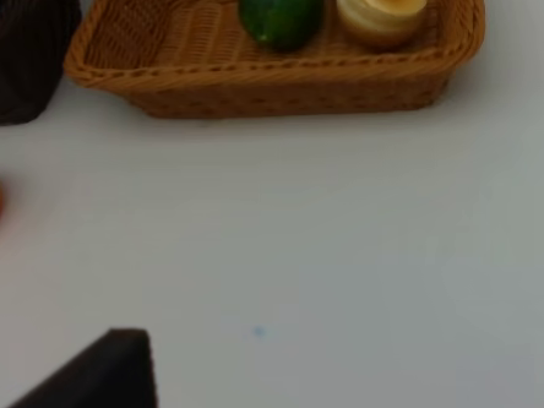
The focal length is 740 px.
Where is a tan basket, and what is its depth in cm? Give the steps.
Pixel: (278, 101)
Endpoints: (75, 36), (484, 6)
Size in pixels = √((484 - 75)² + (36 - 6)²) = 410 px
Actual size ≈ 29.2 cm
Distance = focal length · actual size / size in pixels = 740 · 29.2 / 410 = 52.7 cm
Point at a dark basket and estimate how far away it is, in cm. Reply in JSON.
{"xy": [21, 7], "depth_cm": 52.7}
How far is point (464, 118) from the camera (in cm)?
53.8
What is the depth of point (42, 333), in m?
0.450
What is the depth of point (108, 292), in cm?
46.7
